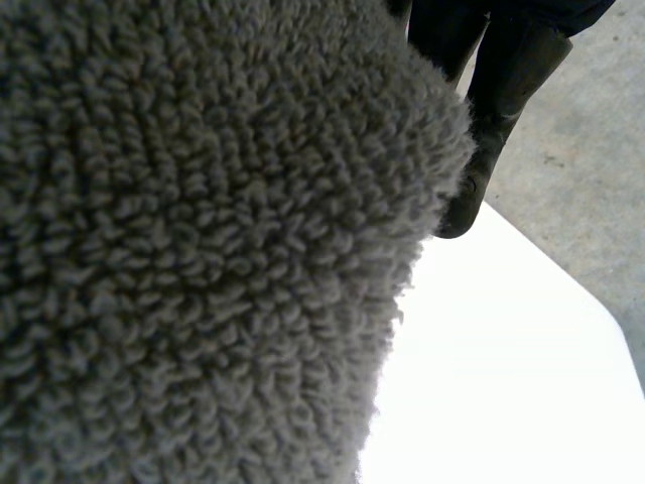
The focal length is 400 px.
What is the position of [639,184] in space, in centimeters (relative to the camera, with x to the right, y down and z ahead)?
(44.0, -7.5, 54.0)

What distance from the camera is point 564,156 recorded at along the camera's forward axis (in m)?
0.571

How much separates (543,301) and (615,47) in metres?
0.341

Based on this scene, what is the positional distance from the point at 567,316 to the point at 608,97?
298 mm

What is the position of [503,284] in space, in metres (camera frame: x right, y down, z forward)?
(0.221, 0.055, 0.473)

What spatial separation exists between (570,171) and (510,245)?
0.464 feet

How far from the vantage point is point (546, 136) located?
57.4cm

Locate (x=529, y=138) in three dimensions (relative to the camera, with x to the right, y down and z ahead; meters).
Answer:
(0.313, -0.148, 0.585)

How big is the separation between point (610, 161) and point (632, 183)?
41 millimetres

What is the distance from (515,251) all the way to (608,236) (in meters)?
0.147

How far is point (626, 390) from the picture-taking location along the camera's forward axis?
1.496 feet

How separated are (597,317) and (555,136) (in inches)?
10.44

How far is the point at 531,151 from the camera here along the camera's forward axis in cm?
58.9

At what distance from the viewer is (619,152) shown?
0.540m

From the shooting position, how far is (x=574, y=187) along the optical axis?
0.577m

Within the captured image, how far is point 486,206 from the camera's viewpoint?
2.029 feet

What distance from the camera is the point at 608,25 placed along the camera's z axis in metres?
0.505

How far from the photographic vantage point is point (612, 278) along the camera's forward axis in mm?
590
